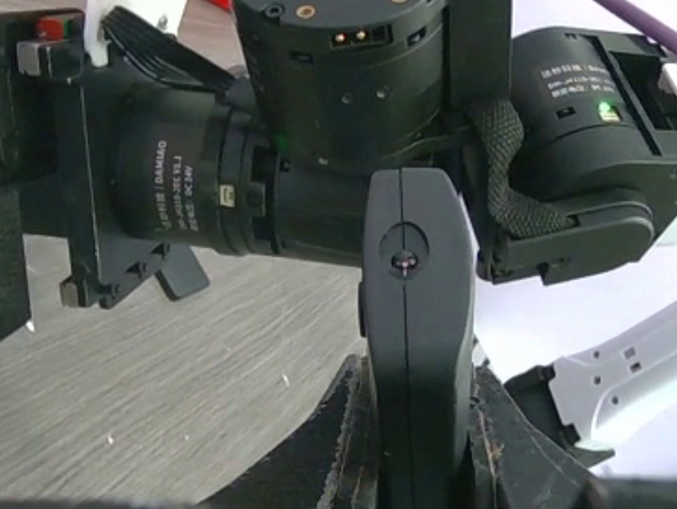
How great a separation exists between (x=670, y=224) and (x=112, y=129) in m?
0.19

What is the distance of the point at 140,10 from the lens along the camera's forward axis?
0.25 meters

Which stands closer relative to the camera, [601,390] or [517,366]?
[601,390]

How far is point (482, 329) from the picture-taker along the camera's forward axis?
87.1cm

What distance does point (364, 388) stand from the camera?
117mm

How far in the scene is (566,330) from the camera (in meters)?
0.84

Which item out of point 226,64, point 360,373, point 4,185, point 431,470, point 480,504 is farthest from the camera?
point 226,64

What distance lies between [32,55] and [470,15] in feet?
0.41

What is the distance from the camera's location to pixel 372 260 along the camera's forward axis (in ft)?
0.31

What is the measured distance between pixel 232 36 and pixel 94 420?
16.97 inches

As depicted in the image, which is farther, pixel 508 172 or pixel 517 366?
pixel 517 366

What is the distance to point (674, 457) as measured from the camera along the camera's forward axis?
828mm

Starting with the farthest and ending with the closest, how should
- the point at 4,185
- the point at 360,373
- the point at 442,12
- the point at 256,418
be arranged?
the point at 256,418
the point at 4,185
the point at 442,12
the point at 360,373

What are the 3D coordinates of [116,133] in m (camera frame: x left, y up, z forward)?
(0.070, 0.039, 0.247)

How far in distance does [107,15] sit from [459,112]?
112 millimetres

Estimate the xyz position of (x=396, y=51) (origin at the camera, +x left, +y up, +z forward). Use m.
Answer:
(-0.014, 0.048, 0.175)

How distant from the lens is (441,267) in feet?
0.30

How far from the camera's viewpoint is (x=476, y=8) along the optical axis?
0.18 meters

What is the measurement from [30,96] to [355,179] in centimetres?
9.9

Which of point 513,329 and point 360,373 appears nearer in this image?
point 360,373

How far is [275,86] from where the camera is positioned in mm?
189

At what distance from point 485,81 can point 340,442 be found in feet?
0.45

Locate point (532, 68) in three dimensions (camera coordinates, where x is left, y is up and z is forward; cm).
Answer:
(-6.5, 6.3, 24.2)
